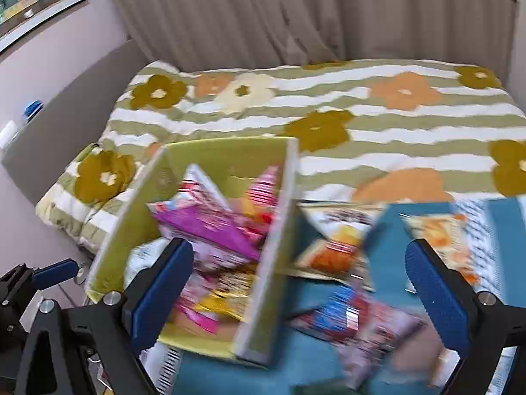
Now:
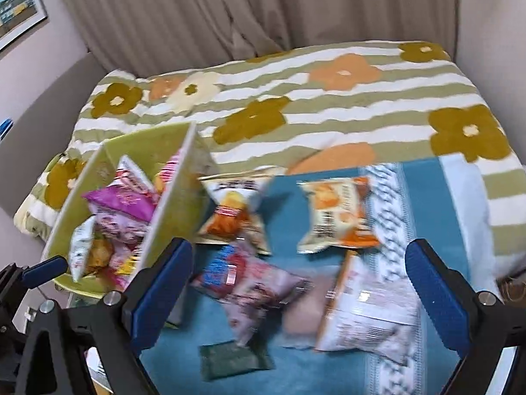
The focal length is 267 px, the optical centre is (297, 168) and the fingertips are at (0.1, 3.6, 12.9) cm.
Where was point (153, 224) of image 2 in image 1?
[267, 262]
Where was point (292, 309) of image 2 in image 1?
[403, 347]
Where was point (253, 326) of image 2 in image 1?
[370, 369]
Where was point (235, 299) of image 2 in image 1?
[358, 344]
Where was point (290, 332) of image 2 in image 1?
[397, 369]
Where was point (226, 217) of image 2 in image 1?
[339, 253]
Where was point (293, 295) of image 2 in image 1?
[409, 335]
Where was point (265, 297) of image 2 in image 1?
[388, 340]
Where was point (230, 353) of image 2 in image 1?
[329, 393]
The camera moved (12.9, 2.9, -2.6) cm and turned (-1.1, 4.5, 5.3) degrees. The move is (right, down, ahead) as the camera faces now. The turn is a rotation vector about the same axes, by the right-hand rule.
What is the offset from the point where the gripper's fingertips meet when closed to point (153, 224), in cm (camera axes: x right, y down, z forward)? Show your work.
In image 1: (267, 262)
Lens distortion: too large to triangulate
Depth: about 28.0 cm
Right of the camera: about -17.3 cm
Down from the camera: about 6.7 cm
From the fingertips = (right, down, depth) - fingertips = (-17.3, 6.7, 28.0) - (0.1, 3.6, 12.9) = (-17.4, 3.1, 15.1) cm
Between the fingers? no
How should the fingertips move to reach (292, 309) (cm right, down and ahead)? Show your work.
In image 1: (403, 347)
Lens distortion: too large to triangulate
Depth: about 27.5 cm
Right of the camera: about -0.6 cm
Down from the camera: about 16.1 cm
From the fingertips = (right, down, depth) - fingertips = (-0.6, 16.1, 27.5) - (0.1, 3.6, 12.9) = (-0.7, 12.5, 14.6) cm
Between the fingers? no
